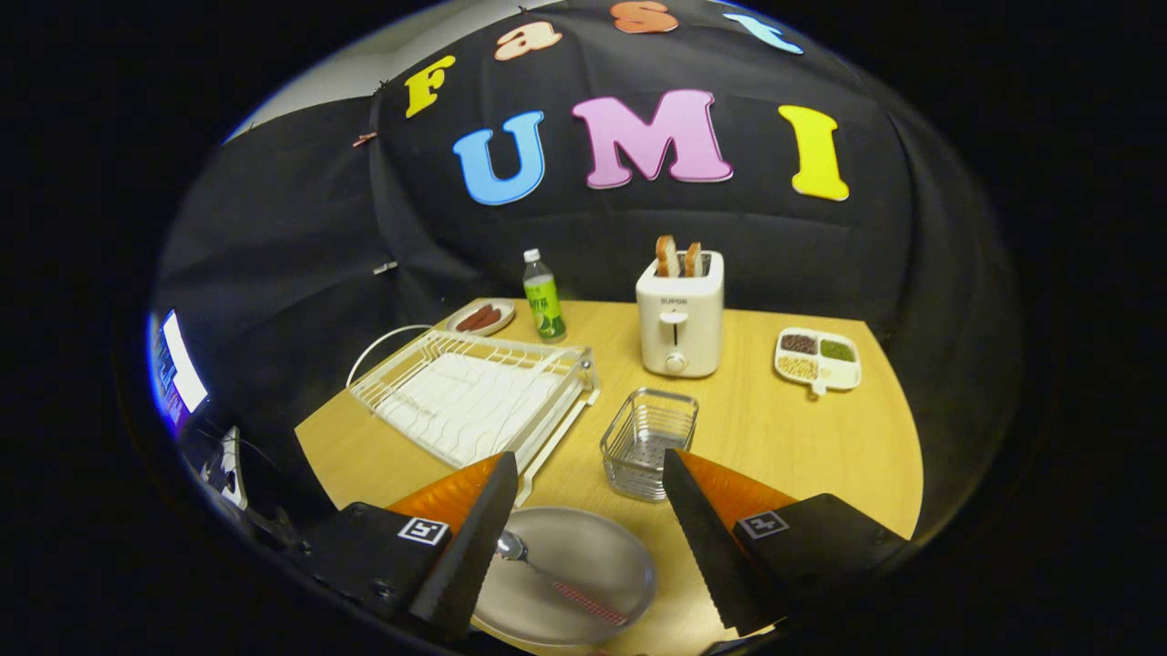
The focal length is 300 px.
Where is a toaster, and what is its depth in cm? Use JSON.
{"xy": [678, 302], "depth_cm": 37.8}
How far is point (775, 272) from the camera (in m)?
0.607
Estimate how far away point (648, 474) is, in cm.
24.0
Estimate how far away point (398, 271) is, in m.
1.002
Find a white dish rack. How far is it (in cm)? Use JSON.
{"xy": [480, 394], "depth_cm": 48.7}
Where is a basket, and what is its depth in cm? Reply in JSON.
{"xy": [654, 422], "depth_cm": 33.9}
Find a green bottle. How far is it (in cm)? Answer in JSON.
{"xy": [536, 276], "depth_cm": 54.8}
